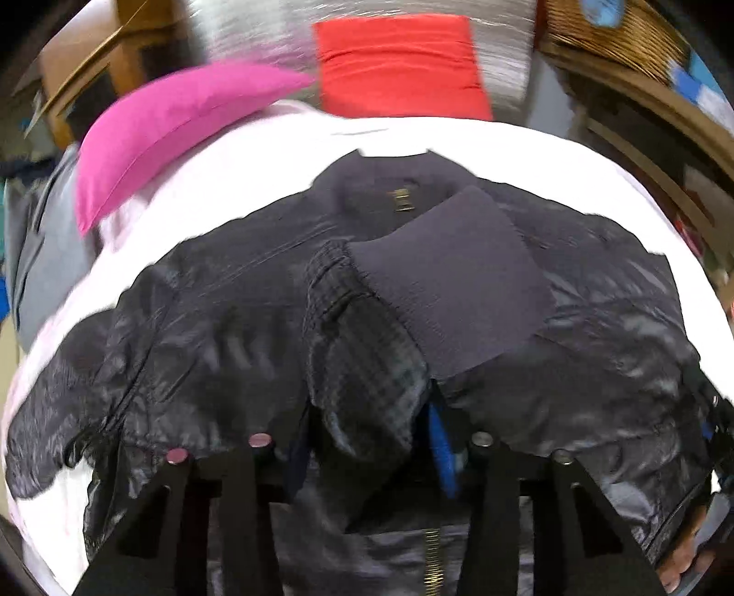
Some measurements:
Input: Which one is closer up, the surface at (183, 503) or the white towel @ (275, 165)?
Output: It's the surface at (183, 503).
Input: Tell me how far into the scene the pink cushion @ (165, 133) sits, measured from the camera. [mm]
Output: Looks like 235 mm.
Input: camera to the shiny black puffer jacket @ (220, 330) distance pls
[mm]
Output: About 176 mm.
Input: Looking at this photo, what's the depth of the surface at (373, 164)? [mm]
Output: Close to 279 mm.
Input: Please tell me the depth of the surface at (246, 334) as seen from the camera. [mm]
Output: That's 173 mm.
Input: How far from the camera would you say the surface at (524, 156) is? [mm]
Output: I'd say 333 mm.
